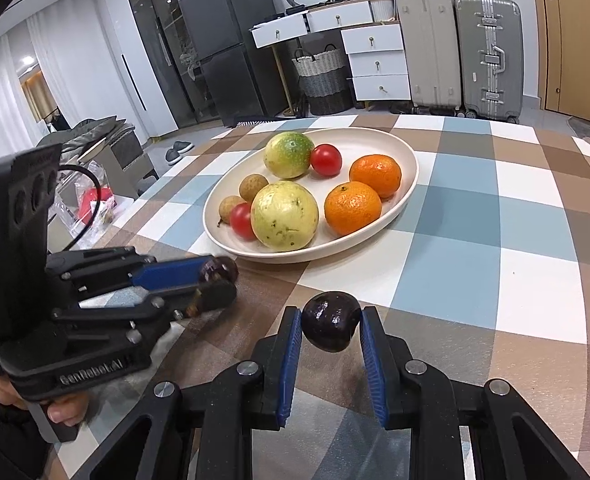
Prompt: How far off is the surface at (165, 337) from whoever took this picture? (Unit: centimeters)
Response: 20.7cm.

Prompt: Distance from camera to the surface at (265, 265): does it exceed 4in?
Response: Yes.

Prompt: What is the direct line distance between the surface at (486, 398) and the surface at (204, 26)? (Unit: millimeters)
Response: 2801mm.

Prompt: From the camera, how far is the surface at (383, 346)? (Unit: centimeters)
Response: 8.6cm.

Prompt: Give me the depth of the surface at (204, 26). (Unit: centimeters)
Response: 185.4cm.

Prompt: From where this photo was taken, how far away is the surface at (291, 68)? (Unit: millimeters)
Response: 2175mm.

